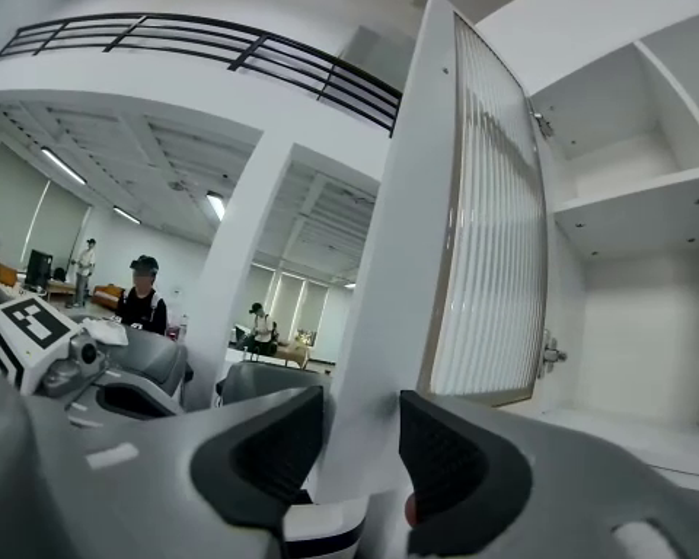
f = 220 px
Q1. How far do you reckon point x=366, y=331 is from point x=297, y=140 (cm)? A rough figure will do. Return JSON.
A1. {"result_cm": 154}

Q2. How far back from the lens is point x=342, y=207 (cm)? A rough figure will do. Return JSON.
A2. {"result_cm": 231}

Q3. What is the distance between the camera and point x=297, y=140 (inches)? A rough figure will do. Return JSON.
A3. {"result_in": 51}

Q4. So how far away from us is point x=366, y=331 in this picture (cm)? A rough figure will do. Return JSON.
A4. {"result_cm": 11}

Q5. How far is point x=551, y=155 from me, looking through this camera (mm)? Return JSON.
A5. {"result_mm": 292}

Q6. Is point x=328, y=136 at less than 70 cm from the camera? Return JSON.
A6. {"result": false}

